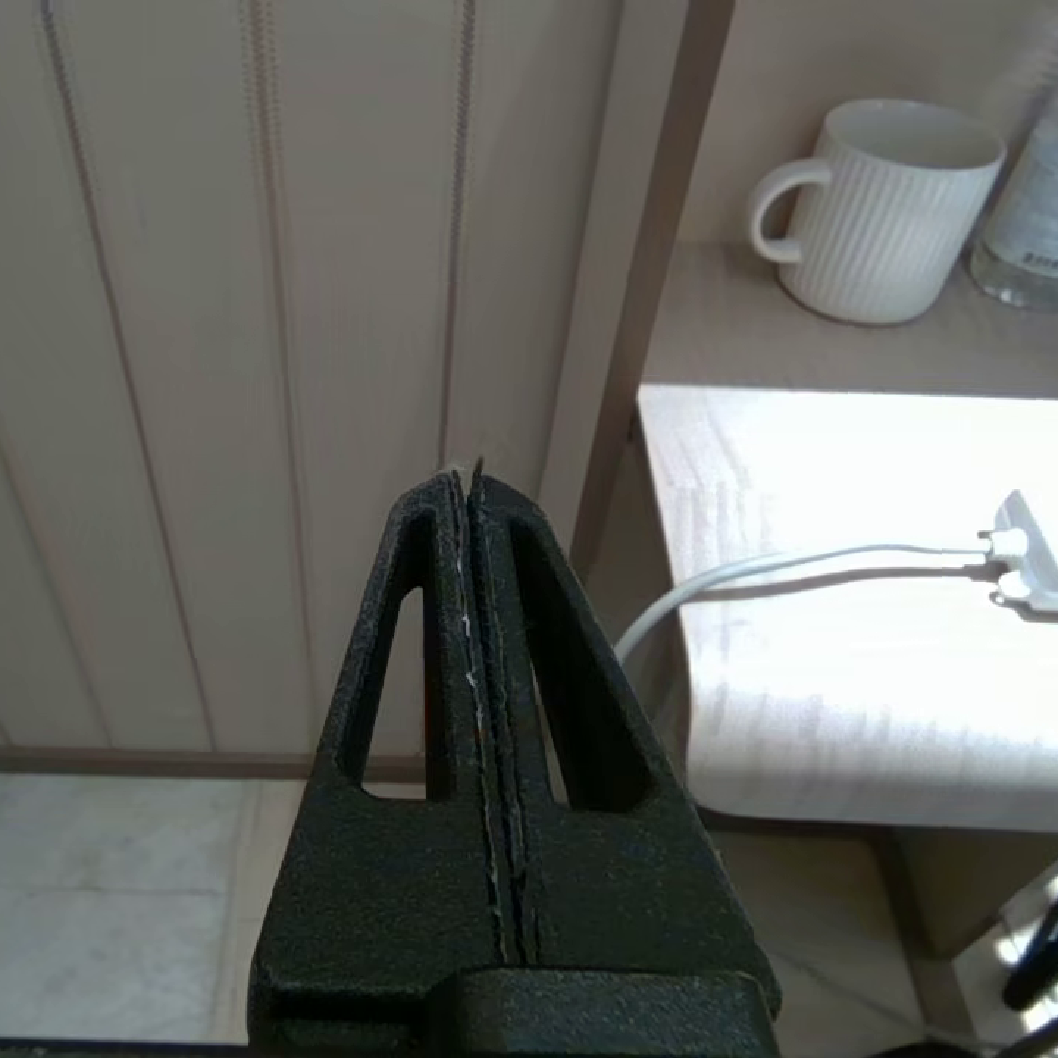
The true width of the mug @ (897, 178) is 10.9 centimetres.
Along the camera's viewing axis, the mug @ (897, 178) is 53.2 centimetres out.
